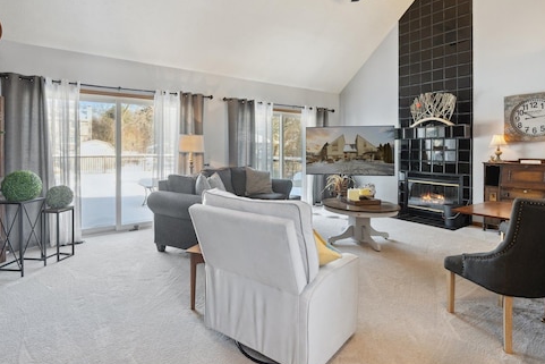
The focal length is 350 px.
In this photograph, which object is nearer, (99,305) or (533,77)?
(99,305)

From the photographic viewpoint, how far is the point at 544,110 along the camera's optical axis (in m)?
5.10

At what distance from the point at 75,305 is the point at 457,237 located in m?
4.80

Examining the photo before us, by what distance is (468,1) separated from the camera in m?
5.78

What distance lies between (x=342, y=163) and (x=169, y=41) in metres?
3.61

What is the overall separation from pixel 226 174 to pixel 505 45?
4.70m

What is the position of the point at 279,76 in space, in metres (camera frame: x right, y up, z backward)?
(0.12, 2.05, -6.66)

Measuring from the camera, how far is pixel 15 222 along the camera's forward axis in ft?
12.7

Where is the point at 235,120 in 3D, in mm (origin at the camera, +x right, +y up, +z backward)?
(-673, 1087, -6051)

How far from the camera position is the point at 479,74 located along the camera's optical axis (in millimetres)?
5721

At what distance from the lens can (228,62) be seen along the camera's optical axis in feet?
19.0

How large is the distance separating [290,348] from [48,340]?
1589mm

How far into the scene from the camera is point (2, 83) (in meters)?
3.87

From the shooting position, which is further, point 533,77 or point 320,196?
point 320,196

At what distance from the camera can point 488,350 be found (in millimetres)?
2283

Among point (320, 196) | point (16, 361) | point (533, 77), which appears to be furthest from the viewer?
point (320, 196)

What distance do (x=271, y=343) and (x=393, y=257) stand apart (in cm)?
253

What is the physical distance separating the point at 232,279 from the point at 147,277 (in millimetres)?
1581

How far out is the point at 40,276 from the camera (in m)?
3.30

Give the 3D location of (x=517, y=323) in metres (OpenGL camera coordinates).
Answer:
(1.73, -1.00, -2.64)

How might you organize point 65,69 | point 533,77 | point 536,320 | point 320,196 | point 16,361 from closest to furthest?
point 16,361
point 536,320
point 65,69
point 533,77
point 320,196

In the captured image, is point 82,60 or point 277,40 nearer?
point 82,60

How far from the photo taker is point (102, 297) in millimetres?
2876
